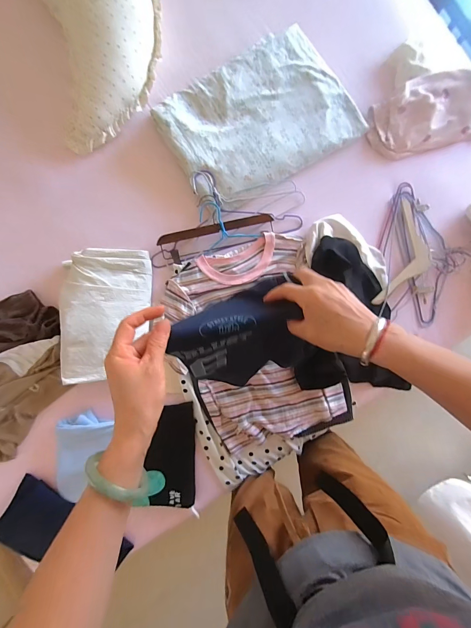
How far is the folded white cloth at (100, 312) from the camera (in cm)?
74.8
